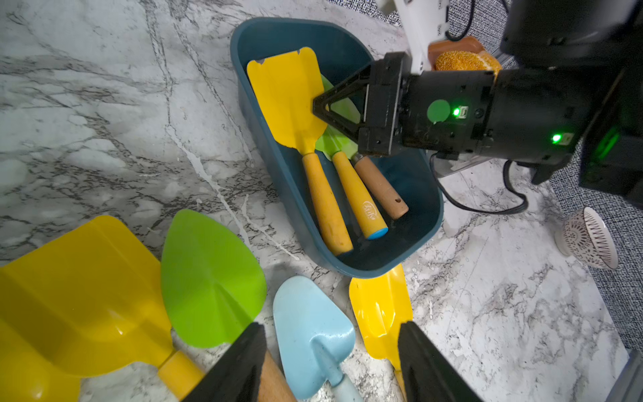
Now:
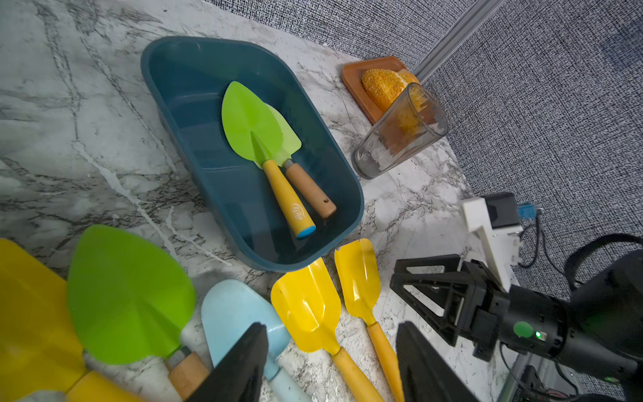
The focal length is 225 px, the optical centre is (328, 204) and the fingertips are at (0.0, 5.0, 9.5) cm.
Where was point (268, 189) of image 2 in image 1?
[338, 183]
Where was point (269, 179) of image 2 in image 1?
[338, 172]
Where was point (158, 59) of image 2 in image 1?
[245, 40]
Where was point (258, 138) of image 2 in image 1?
[328, 127]
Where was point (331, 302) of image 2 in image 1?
[401, 310]
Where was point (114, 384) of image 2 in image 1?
[194, 365]
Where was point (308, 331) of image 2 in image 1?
[376, 337]
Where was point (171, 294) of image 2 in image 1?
[245, 283]
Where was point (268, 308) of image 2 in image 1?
[334, 309]
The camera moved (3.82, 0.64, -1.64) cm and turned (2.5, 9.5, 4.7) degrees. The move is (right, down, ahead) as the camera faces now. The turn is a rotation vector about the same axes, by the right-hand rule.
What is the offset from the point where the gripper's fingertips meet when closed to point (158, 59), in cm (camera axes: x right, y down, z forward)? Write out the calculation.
In image 1: (245, 40)
Lens distortion: small
With the camera's turn undone = (245, 40) rotated by (-2.5, -9.5, -4.7) degrees = (189, 51)
Parallax in x = 189 - 158 = 31 px
Pixels from centre = 189 - 328 = -139 px
Depth = (focal length × move right - pixels from centre × move ahead) / parallax = (225 × 3.82 - (-139) × (-1.64)) / 31 = (859.5 - 227.96) / 31 = 631.54 / 31 = 20.4 cm
Right of the camera ≈ -15.4 cm
Down from the camera ≈ -12.4 cm
From the fingertips = (right, down, depth) - fingertips = (-15.4, -12.4, 20.4) - (0.0, 5.0, 9.5) = (-15.4, -17.4, 10.9) cm
If I closed now, would that point be between the fingertips? no
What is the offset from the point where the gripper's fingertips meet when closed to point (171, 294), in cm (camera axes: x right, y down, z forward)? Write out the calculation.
In image 1: (245, 283)
Lens distortion: small
With the camera's turn undone = (245, 283) rotated by (-2.5, -9.5, -4.7) degrees = (206, 310)
Parallax in x = 206 - 171 = 35 px
Pixels from centre = 206 - 328 = -122 px
Depth = (focal length × move right - pixels from centre × move ahead) / parallax = (225 × 3.82 - (-122) × (-1.64)) / 35 = (859.5 - 200.08) / 35 = 659.42 / 35 = 18.8 cm
Right of the camera ≈ -13.1 cm
Down from the camera ≈ 7.1 cm
From the fingertips = (right, down, depth) - fingertips = (-13.1, 7.1, 18.8) - (0.0, 5.0, 9.5) = (-13.1, 2.1, 9.3) cm
If I closed now, would that point be between the fingertips? no
